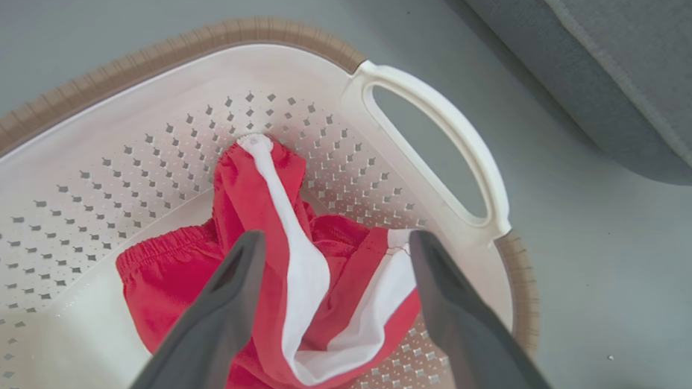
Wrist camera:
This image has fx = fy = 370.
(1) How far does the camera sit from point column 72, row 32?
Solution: 289 millimeters
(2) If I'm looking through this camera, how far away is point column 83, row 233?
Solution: 220 millimeters
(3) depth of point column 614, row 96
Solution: 279 millimeters
